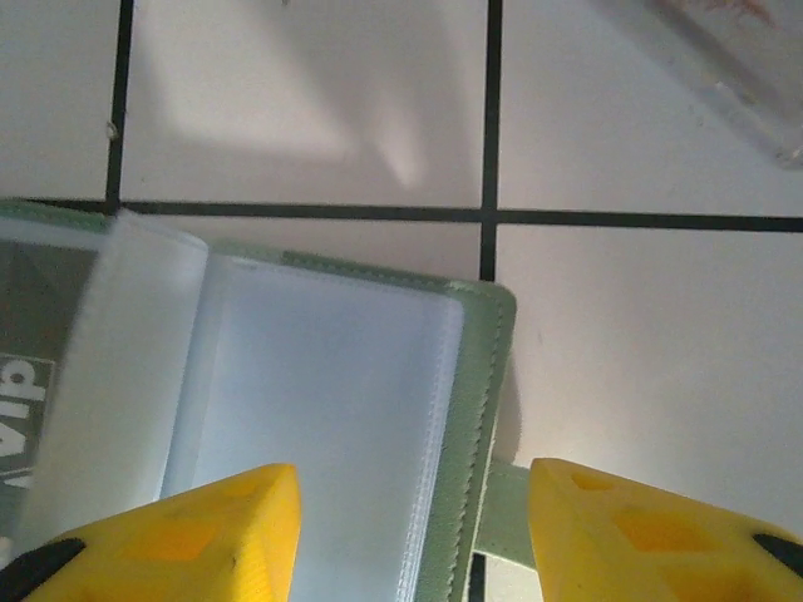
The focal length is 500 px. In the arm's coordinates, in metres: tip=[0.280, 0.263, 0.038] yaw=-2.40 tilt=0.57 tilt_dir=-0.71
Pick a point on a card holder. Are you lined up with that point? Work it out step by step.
Card holder: at (483, 376)
Spot straight below the gripper: (420, 460)
Error right in the picture ≈ 0.015 m
Error up in the picture ≈ 0.020 m
Picture right, in the arm's axes = (cos(yaw), sin(yaw)) = (cos(-2.40), sin(-2.40)) = (-0.737, -0.675)
Picture up, in the arm's axes = (-sin(yaw), cos(yaw)) = (0.675, -0.737)
Move = error right × picture right + error up × picture up = 0.015 × (-0.737, -0.675) + 0.020 × (0.675, -0.737) = (0.002, -0.025) m
Target = tip + move = (0.280, 0.263) + (0.002, -0.025) = (0.282, 0.238) m
Distance to move = √(0.002² + (-0.025)²) = 0.025 m
Lined up (within 0.02 m)? 0.025 ≥ 0.02, so no
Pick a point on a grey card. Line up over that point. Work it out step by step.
Grey card: at (25, 401)
Spot straight below the gripper: (420, 460)
Error right in the picture ≈ -0.096 m
Error up in the picture ≈ 0.016 m
Picture right, in the arm's axes = (cos(yaw), sin(yaw)) = (cos(-2.40), sin(-2.40)) = (-0.737, -0.675)
Picture up, in the arm's axes = (-sin(yaw), cos(yaw)) = (0.675, -0.737)
Move = error right × picture right + error up × picture up = -0.096 × (-0.737, -0.675) + 0.016 × (0.675, -0.737) = (0.082, 0.053) m
Target = tip + move = (0.280, 0.263) + (0.082, 0.053) = (0.362, 0.316) m
Distance to move = √(0.082² + 0.053²) = 0.098 m
Lined up before moving (within 0.02 m)? 0.098 ≥ 0.02, so no
